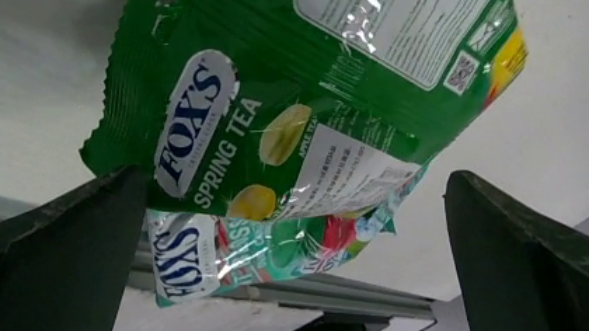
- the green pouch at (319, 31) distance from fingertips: 1.6 in.
